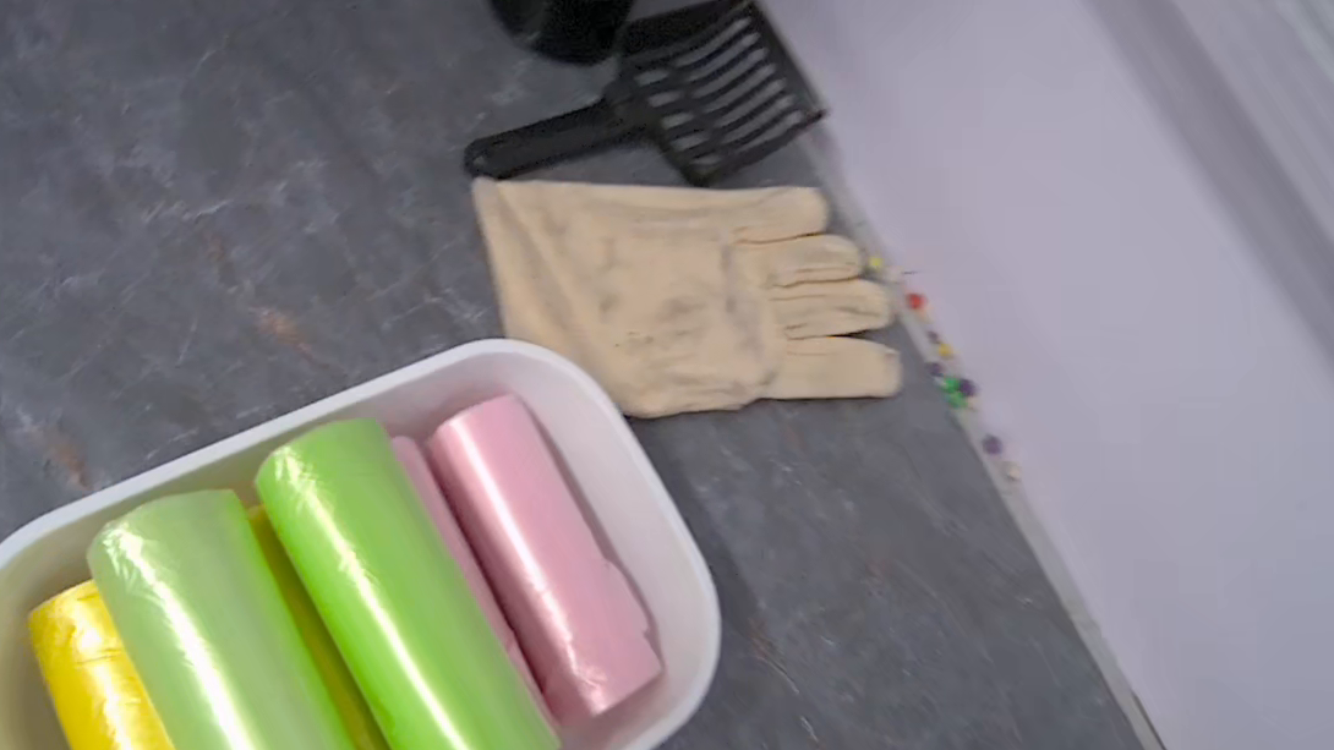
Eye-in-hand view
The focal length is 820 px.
Printing this photo line by line beginning at the top, would the pink roll at 570,605 start printing later than the green roll at 473,737?

No

Reading the picture as a north-up map, is the green roll at 473,737 further south than the pink roll at 570,605?

Yes

